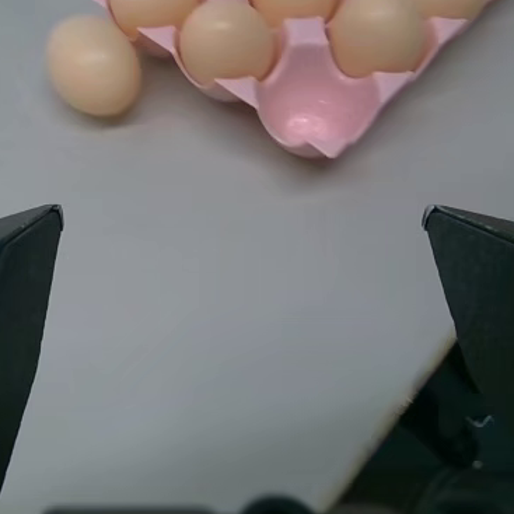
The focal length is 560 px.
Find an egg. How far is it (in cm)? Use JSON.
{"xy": [90, 58], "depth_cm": 22.2}
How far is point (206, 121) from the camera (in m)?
0.245
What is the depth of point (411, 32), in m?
0.220
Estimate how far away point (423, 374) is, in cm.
18.2
